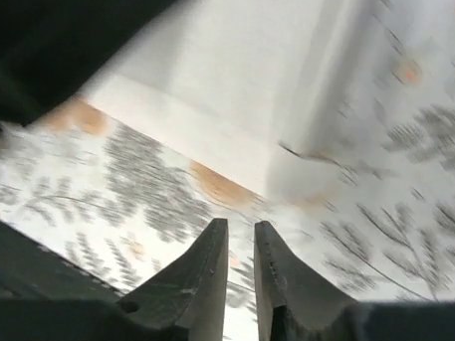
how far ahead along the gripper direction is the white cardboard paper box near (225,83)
around 0.071 metres
